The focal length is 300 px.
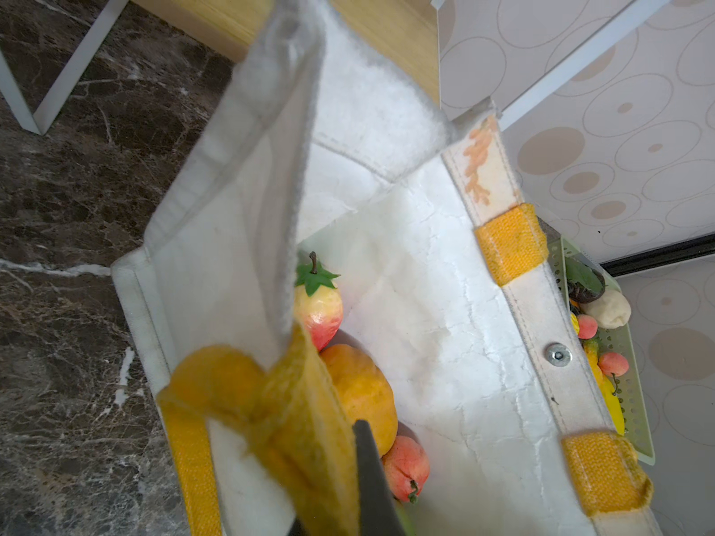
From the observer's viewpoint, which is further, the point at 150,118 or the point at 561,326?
the point at 150,118

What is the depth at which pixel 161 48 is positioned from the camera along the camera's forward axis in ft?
1.019

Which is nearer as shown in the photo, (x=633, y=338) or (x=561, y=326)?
(x=561, y=326)

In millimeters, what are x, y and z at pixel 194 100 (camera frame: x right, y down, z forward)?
(-177, -170, 314)

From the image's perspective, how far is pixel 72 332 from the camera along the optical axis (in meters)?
0.209

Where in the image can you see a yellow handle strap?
[271, 408]

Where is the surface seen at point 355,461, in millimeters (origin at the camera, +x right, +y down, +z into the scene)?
(-1, 44, 73)

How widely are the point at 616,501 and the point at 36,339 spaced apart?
0.377 meters

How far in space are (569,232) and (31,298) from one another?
3.082 feet

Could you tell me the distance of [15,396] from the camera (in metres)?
0.185

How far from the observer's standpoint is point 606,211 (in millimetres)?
684

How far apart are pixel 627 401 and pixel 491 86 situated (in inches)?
21.31

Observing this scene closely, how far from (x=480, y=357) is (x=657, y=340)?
788mm

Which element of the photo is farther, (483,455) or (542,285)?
(483,455)

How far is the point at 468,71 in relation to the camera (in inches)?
18.81

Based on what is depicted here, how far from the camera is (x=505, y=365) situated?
0.718ft

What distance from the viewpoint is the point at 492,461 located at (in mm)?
232

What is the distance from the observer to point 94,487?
19.4 centimetres
